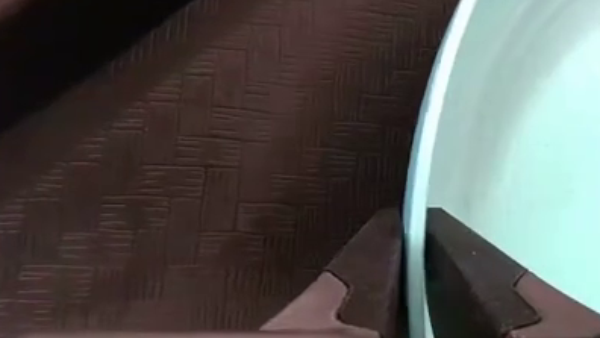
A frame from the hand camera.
Tell me if the point at (300, 187) is farther away than the point at (370, 225). (Y/N)
Y

Which is more close to camera, the point at (552, 179) or the point at (481, 285)?
the point at (481, 285)

How far away does the point at (97, 125) sit from the point where this was shot?
about 0.130 meters

how far between the point at (408, 105) and the point at (552, 179)
about 0.047 meters

What depth would a depth sensor at the camera report for the point at (408, 105)?
about 0.142 meters

What's the z-distance of the point at (221, 20) from the camera?
about 0.134 meters

